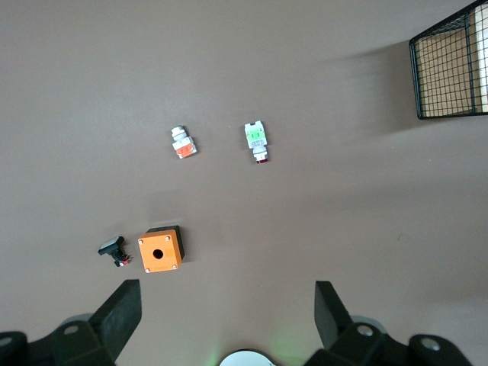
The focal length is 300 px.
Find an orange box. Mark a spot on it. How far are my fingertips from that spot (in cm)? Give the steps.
Where the fingertips would meet: at (227, 298), depth ≈ 16.4 cm
Orange box: at (160, 245), depth ≈ 61.3 cm
Forward = object depth - fingertip depth = 61.3 - 16.4 = 44.9 cm
Right of the fingertips ≈ -16.8 cm
Down from the fingertips ≈ 6.2 cm
Straight-line distance = sqrt(forward^2 + right^2 + down^2) = sqrt(44.9^2 + (-16.8)^2 + 6.2^2) = 48.3 cm
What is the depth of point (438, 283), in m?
0.67
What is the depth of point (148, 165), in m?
0.64
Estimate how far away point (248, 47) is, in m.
0.59
